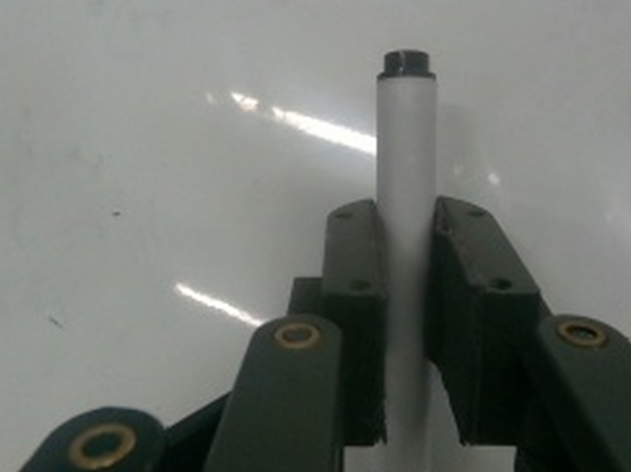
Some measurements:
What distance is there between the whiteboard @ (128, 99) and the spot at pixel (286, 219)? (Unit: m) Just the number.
0.052

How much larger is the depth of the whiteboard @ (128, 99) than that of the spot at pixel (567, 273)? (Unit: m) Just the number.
0.034

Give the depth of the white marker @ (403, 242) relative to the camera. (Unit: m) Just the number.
0.093

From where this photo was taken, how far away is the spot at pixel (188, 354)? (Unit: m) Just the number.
0.131

